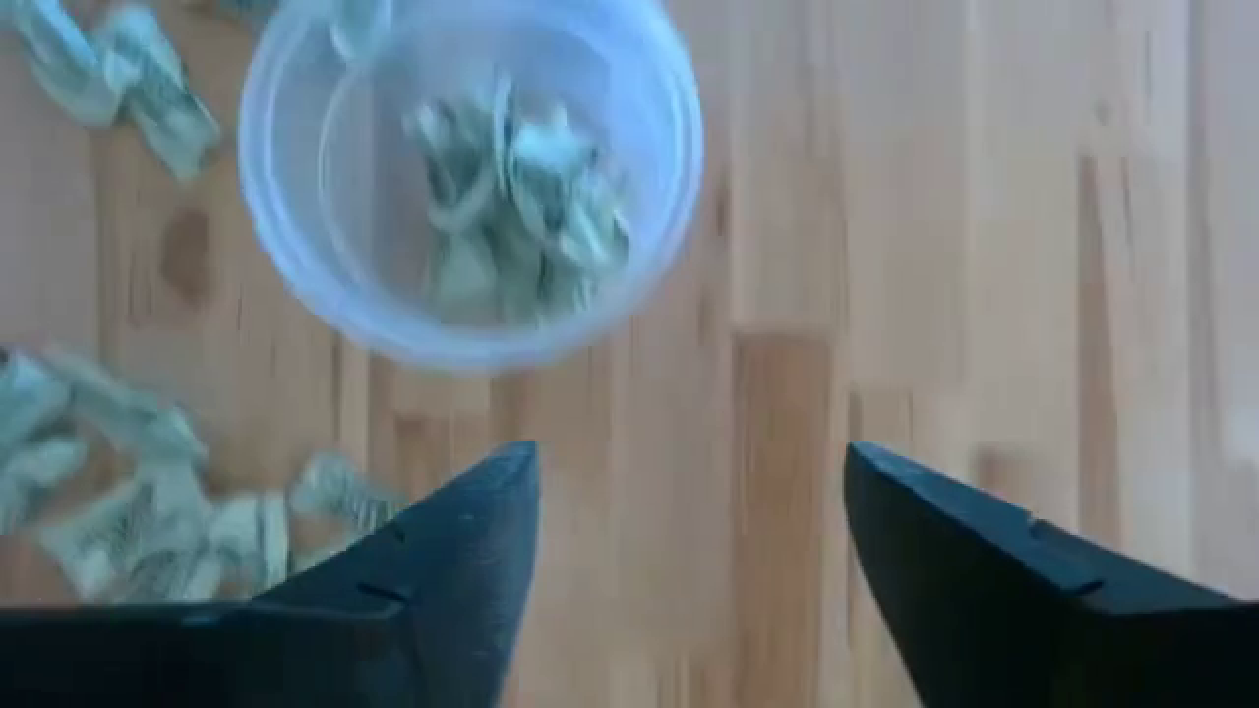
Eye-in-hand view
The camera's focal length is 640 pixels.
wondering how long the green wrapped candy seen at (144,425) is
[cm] 5 centimetres
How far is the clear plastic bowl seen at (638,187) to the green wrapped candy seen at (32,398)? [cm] 22 centimetres
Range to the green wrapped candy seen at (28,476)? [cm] 21 centimetres
